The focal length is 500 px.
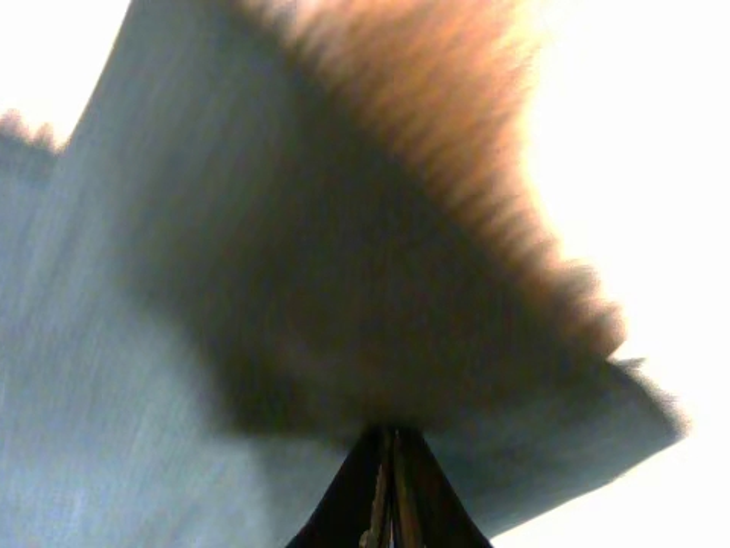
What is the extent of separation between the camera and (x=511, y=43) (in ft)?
0.200

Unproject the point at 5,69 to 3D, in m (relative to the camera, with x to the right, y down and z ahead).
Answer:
(-0.052, -0.029, 0.073)

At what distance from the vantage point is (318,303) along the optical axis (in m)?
0.086

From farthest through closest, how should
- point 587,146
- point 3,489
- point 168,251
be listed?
point 3,489, point 168,251, point 587,146

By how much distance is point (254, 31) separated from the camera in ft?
0.218

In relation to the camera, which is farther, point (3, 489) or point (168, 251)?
point (3, 489)

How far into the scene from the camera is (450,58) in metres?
0.063

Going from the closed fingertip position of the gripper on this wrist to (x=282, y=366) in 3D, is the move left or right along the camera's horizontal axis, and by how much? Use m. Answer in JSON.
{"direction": "left", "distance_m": 0.020}

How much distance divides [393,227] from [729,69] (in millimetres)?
48

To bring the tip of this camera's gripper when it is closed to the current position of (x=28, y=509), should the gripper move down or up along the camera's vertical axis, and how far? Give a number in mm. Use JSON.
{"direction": "down", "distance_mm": 23}

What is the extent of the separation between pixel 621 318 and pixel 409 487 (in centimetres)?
4.4

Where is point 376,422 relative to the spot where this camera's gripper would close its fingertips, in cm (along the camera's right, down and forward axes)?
(-0.2, -0.6, 0.2)

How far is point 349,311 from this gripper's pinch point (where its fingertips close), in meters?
0.030

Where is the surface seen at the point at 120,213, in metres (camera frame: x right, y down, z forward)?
(-0.040, -0.010, 0.083)

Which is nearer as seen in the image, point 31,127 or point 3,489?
point 31,127

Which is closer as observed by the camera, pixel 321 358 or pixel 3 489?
pixel 321 358

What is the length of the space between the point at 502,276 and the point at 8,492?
128 millimetres

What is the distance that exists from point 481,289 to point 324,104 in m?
0.037

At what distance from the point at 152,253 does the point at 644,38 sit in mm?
80

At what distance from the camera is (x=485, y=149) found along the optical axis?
6.8cm

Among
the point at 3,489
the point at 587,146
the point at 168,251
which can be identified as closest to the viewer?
the point at 587,146

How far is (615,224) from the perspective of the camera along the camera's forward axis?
71 mm

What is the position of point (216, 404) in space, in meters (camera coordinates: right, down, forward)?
(-0.030, 0.026, 0.101)

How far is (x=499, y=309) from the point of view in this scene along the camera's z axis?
0.264 ft

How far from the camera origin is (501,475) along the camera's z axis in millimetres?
100

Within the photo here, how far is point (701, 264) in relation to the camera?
7.2cm

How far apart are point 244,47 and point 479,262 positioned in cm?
4.6
